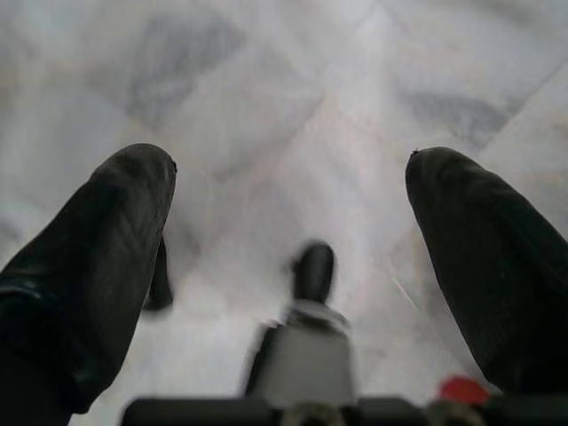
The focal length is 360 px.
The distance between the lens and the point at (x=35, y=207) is 65 cm.
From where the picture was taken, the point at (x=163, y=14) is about 63 cm away.
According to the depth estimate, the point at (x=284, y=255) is 62 cm from the camera.
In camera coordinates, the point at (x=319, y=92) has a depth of 63 cm.
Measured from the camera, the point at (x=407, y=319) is 61 cm away.
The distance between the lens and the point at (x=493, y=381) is 7 cm.
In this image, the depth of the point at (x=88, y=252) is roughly 6 cm.
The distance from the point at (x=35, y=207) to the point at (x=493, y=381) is 76 cm.
